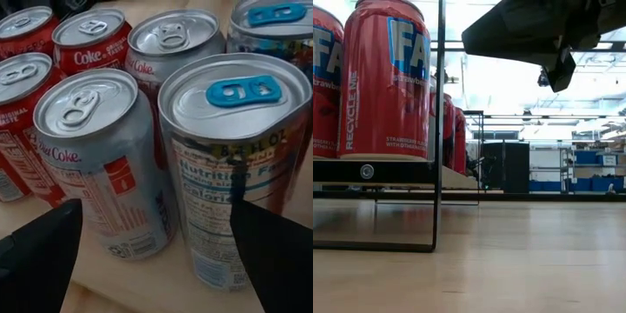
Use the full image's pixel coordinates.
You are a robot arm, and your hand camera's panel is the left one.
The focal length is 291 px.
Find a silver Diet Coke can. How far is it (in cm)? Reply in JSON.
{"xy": [99, 157], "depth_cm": 13.5}
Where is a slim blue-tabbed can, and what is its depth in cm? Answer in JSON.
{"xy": [237, 153], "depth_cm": 9.7}
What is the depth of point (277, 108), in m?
0.096
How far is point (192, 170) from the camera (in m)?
0.110
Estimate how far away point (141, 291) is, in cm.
20.7
